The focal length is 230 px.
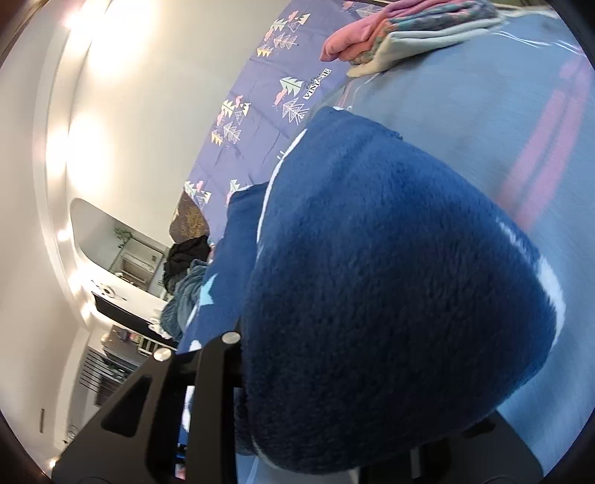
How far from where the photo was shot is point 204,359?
6.8cm

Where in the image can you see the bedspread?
[483, 119]

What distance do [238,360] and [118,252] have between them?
14.884 feet

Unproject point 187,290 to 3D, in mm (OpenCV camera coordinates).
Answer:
(-553, 273, 1027)

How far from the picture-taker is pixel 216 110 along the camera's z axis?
48.70 inches

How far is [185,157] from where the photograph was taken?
56.01 inches

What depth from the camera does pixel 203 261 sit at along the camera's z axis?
128.1cm

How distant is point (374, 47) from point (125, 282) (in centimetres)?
353.7

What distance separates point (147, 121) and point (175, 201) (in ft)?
2.28

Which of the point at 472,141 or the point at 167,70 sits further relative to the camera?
the point at 167,70

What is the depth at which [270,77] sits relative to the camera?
931mm

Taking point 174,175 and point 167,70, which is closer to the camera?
point 167,70

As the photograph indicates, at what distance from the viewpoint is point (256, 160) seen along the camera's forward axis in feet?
3.22

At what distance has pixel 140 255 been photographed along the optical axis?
3592 mm

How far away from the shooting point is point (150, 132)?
128.1cm

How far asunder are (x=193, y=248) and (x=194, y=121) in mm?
850

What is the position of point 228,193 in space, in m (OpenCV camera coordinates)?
(-0.386, -0.237, 1.207)

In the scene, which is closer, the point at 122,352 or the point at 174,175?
the point at 174,175
